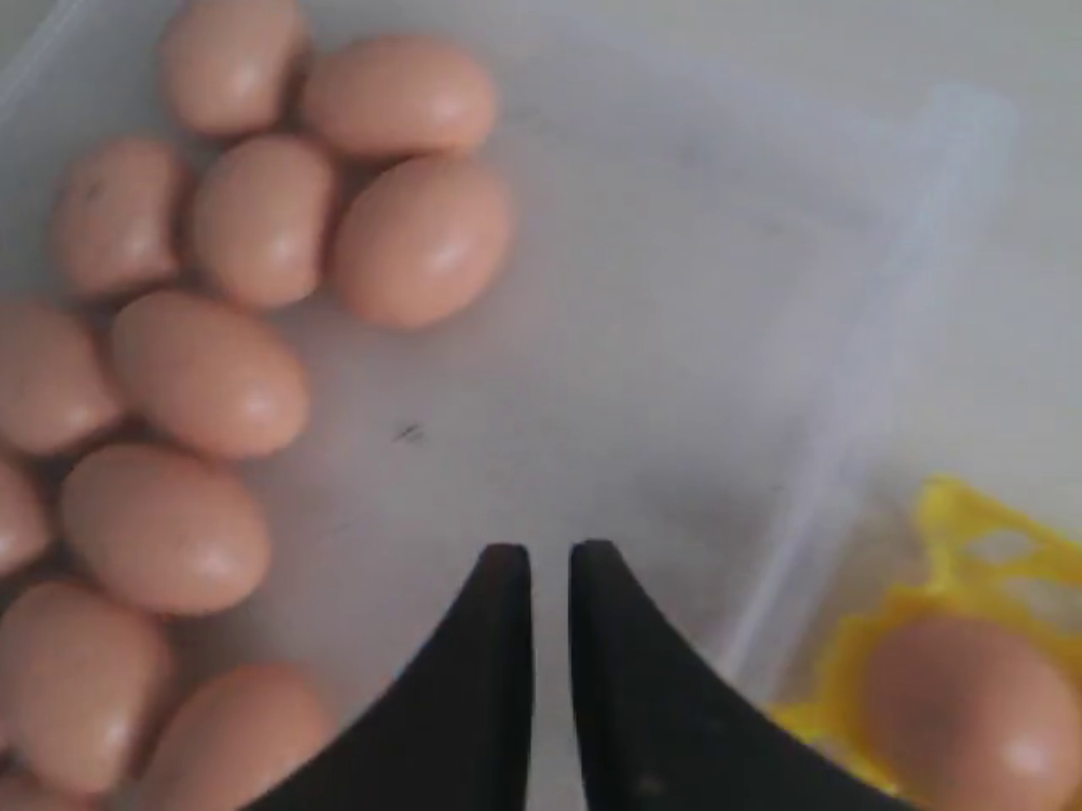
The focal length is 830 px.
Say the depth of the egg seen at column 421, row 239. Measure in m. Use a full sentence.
The estimated depth of the egg seen at column 421, row 239 from the camera is 0.217 m.

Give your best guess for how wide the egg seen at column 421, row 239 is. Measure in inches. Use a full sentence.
The width of the egg seen at column 421, row 239 is 1.8 in.

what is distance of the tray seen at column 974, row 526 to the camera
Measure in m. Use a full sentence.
The range from the camera to the tray seen at column 974, row 526 is 0.216 m.

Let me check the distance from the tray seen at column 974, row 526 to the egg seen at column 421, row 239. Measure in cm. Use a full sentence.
In the real scene, the tray seen at column 974, row 526 and the egg seen at column 421, row 239 are separated by 16.1 cm, point to point.

